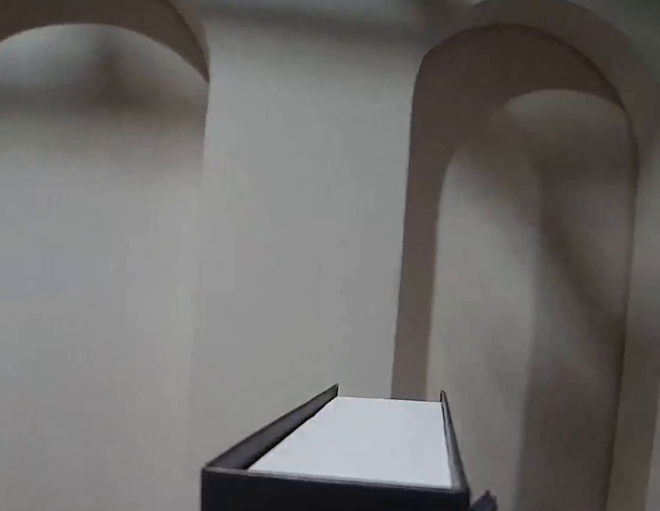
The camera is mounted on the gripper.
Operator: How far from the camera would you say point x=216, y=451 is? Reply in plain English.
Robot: Close to 4.4 ft.
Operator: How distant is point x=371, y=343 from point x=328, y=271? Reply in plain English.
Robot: They're about 0.7 ft apart.
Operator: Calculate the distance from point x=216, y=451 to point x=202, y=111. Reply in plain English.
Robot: Around 2.9 ft.
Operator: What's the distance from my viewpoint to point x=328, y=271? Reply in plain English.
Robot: Roughly 4.7 ft from the viewpoint.
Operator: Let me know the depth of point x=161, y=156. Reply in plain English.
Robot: I'd estimate 5.3 ft.
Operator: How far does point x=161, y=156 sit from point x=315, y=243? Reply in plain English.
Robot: Looks like 1.6 ft.
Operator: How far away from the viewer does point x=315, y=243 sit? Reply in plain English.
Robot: That's 4.8 ft.
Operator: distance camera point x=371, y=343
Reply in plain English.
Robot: About 4.7 ft from the camera.
